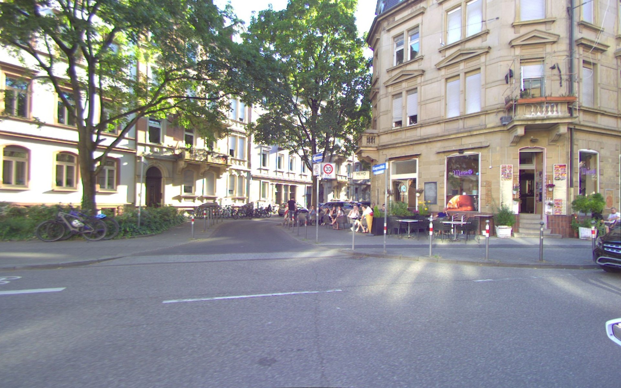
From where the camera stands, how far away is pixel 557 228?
13600 mm

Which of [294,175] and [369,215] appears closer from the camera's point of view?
[369,215]

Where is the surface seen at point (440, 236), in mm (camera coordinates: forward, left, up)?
(13017, -5200, -1569)

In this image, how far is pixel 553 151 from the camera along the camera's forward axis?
13.8 meters

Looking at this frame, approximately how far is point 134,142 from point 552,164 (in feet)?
84.1

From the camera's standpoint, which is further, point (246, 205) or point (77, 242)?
point (246, 205)

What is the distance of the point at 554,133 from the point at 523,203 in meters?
7.30

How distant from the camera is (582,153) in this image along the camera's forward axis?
15.2 metres

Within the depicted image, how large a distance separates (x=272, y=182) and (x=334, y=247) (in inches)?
1040

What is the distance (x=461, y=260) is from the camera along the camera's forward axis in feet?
28.5

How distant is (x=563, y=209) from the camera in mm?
13815

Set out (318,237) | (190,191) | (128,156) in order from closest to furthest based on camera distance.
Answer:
(318,237)
(128,156)
(190,191)

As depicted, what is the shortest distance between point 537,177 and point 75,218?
18.4 metres

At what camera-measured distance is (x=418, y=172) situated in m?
17.6

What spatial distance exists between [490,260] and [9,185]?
77.8 ft

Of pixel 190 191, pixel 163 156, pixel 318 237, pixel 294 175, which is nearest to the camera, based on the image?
pixel 318 237

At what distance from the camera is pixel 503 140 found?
1436 cm

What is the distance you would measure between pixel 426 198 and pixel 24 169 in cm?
2309

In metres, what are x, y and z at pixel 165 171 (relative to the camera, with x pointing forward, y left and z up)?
(25.49, 11.77, 1.92)

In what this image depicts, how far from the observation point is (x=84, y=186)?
1439cm

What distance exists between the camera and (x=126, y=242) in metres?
10.3

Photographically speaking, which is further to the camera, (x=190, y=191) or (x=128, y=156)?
(x=190, y=191)

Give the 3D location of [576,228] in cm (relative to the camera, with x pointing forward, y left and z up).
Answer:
(1325, -1096, -126)
